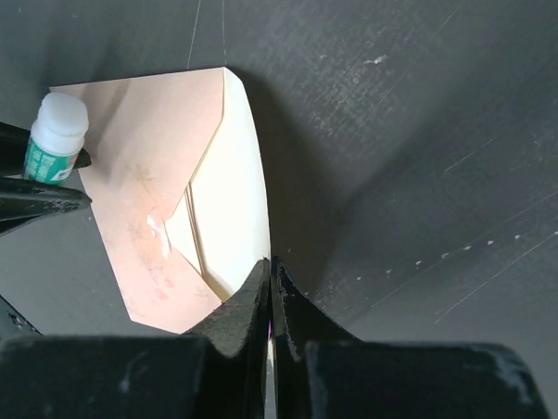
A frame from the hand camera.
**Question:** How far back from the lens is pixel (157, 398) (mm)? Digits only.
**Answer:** 30

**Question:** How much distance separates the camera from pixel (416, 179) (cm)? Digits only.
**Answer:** 13.5

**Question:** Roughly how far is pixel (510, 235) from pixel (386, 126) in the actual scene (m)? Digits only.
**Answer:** 0.060

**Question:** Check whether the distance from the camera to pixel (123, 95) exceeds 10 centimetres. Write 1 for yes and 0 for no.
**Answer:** 1

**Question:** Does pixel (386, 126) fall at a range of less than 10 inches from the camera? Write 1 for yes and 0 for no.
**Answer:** 1

